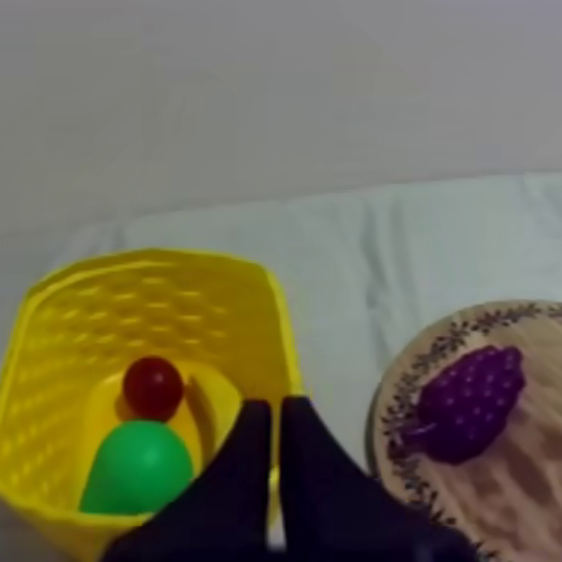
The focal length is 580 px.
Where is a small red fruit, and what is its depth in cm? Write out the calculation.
Pixel: (151, 383)
Opposite edges: (123, 381), (183, 394)
Apparent size = sqrt((183 - 123)**2 + (394 - 381)**2) = 61 px
Physical size ~ 4.7 cm
Distance from the camera = focal length * physical size / apparent size = 580 * 4.7 / 61 = 44.7 cm
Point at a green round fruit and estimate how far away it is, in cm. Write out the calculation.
Pixel: (141, 468)
Opposite edges: (91, 467), (192, 467)
Apparent size = 192 - 91 = 101 px
Physical size ~ 6.2 cm
Distance from the camera = focal length * physical size / apparent size = 580 * 6.2 / 101 = 35.6 cm
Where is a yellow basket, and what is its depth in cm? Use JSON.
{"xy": [186, 307], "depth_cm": 46.4}
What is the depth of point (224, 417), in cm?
42.4
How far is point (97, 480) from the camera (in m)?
0.326
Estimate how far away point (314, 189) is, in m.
0.705
